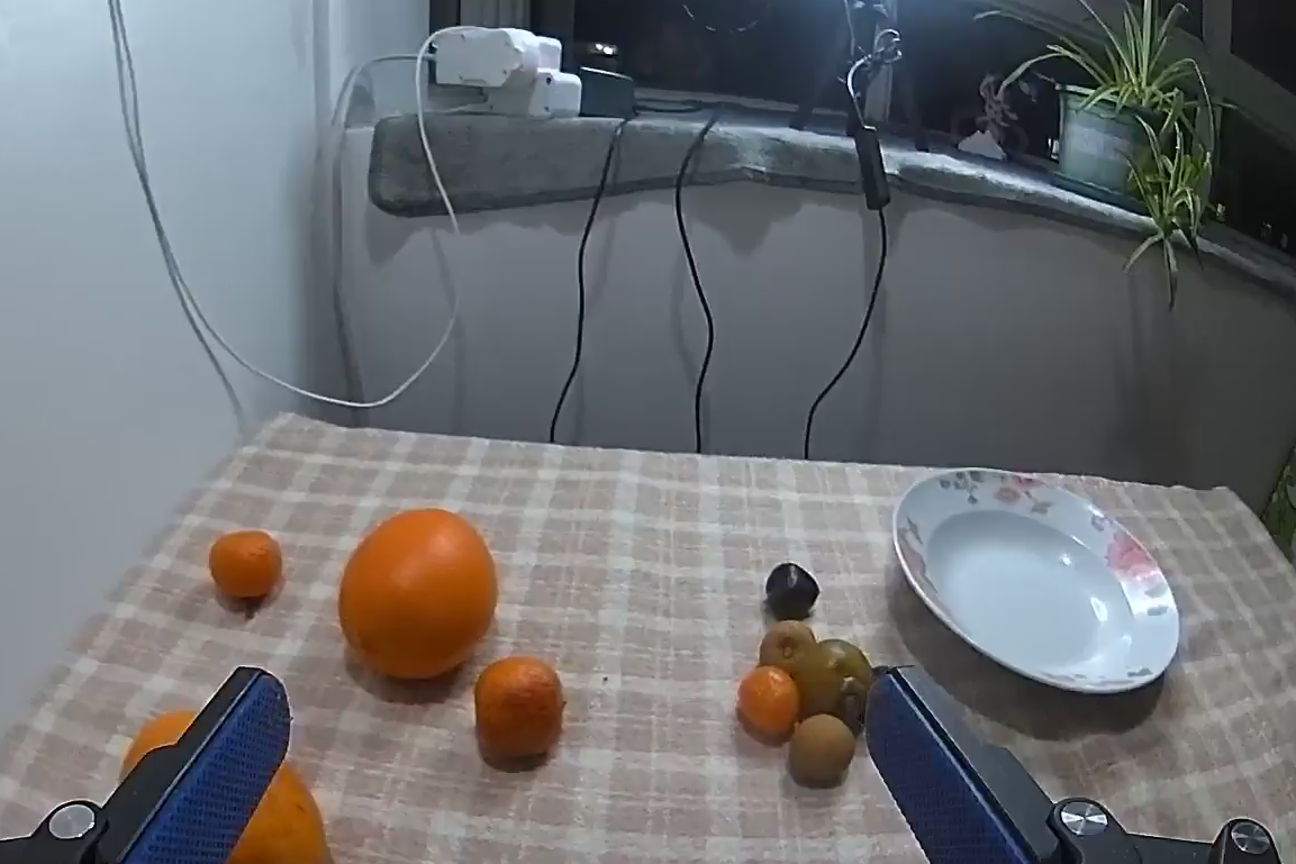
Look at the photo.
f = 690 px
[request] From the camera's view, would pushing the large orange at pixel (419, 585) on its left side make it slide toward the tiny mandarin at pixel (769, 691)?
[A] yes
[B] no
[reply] A
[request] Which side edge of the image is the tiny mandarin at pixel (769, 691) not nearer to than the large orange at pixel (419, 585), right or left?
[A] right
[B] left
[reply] B
